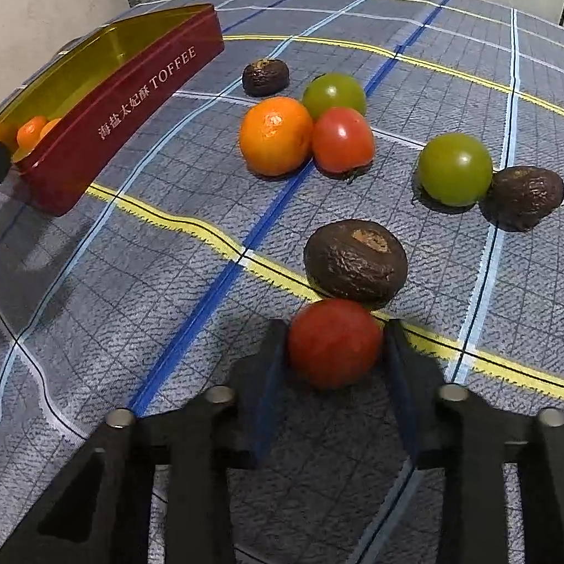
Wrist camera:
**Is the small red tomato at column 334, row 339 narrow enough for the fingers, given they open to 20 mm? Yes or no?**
No

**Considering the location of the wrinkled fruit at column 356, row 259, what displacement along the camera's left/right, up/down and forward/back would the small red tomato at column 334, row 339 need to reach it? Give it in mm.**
Right 8 mm / up 24 mm / forward 18 mm

